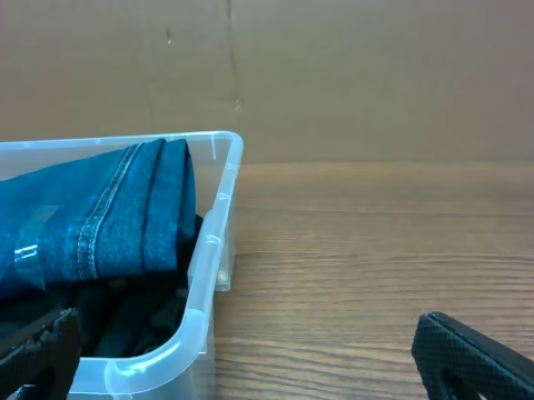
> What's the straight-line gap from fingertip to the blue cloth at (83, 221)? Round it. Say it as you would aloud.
Seventeen centimetres
